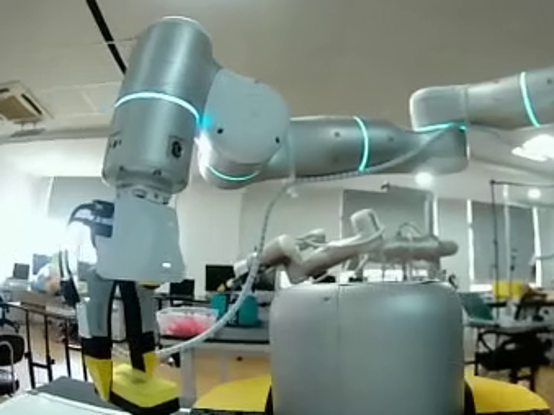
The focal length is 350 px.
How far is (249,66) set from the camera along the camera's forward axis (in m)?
2.718

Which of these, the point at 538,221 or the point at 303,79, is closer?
the point at 303,79

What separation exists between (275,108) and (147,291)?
24.9cm

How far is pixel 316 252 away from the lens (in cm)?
147.3

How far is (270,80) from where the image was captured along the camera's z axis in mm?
2912

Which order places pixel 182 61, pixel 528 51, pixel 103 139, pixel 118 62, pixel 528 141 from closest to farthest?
pixel 182 61, pixel 528 51, pixel 118 62, pixel 528 141, pixel 103 139

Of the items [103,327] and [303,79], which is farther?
[303,79]

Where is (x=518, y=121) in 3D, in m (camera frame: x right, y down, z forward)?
(0.375, -0.148, 0.443)

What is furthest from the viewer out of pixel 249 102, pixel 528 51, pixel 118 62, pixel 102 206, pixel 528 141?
pixel 528 141

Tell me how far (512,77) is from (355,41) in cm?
208.6

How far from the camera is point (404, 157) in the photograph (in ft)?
1.755

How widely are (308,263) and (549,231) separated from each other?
4.683 metres

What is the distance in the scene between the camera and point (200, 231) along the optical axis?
4.686 metres

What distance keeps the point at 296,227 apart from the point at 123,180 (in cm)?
454.6

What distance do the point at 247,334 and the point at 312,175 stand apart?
1.065 metres

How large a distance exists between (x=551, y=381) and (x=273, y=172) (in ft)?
10.497

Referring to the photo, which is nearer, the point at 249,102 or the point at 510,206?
the point at 249,102

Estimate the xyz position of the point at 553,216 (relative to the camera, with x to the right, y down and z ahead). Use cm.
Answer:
(414.9, 7.8, 404.4)

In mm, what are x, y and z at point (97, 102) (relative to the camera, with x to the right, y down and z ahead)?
(-1992, -1106, 3231)

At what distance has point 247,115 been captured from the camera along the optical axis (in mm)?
383

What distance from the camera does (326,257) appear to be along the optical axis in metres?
1.432

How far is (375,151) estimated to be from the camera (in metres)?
0.513

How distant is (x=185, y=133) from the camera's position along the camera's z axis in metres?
0.337
